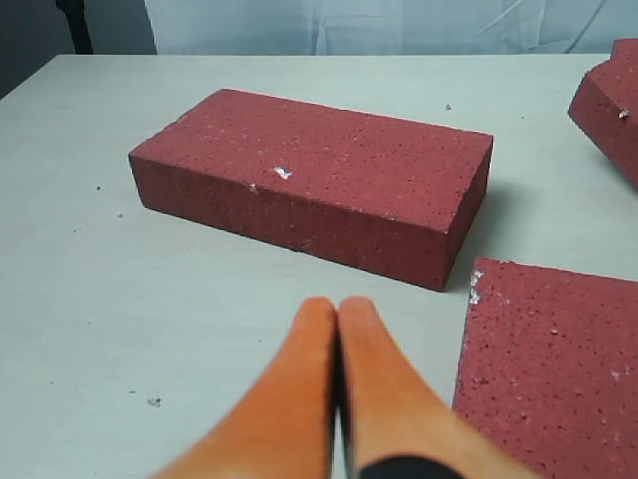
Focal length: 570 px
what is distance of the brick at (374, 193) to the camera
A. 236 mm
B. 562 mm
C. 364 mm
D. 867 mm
C.

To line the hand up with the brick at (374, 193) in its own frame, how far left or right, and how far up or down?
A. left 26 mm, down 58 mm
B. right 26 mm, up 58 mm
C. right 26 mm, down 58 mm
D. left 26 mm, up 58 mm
C.

